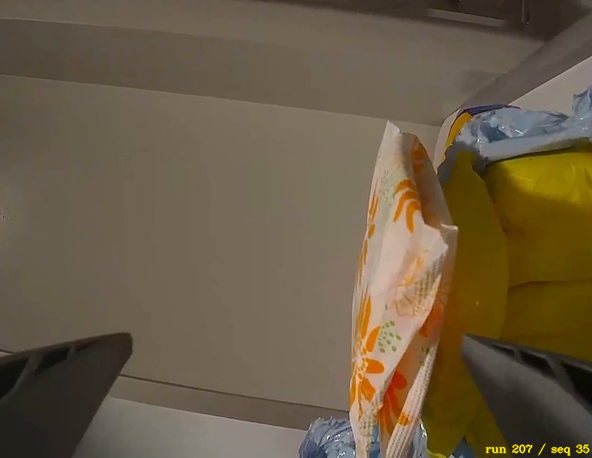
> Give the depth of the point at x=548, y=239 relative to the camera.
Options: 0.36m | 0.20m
0.20m
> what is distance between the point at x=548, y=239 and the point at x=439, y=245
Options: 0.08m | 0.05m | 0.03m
0.08m
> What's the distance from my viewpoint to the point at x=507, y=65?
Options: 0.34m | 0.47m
0.47m
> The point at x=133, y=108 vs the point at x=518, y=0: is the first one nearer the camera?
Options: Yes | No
No
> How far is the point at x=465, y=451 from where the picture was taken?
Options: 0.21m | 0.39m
0.21m
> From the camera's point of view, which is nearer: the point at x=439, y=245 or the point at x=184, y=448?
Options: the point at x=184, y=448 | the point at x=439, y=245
the point at x=439, y=245
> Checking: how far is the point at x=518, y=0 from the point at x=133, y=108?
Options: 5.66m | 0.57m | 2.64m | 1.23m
0.57m
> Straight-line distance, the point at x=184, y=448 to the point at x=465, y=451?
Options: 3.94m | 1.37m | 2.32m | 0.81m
2.32m
